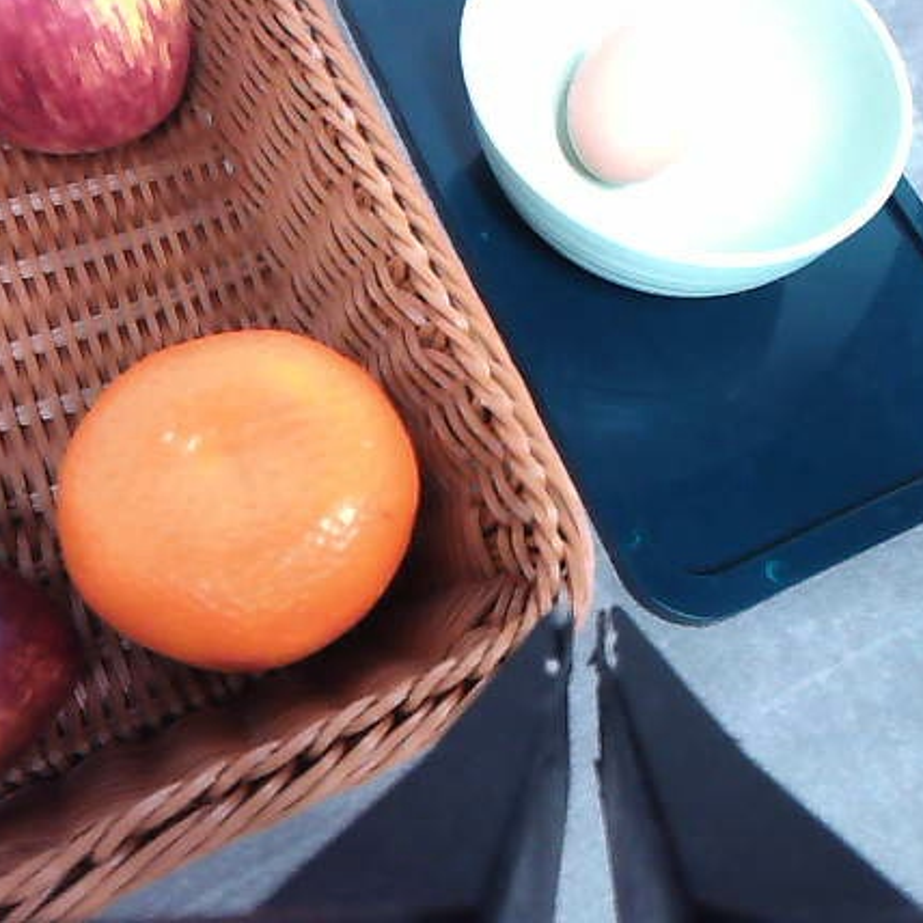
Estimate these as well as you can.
Which way should the orange fruit @ (238, 479) slide to reach the farther side edge of the photo, left or right?
right
If I pad the canvas so the wicker basket @ (272, 210) ends up centred, which side needs no padding, right or left?
right
If the orange fruit @ (238, 479) were shoved to the left across the picture, would it head toward the edge or the middle?
the edge
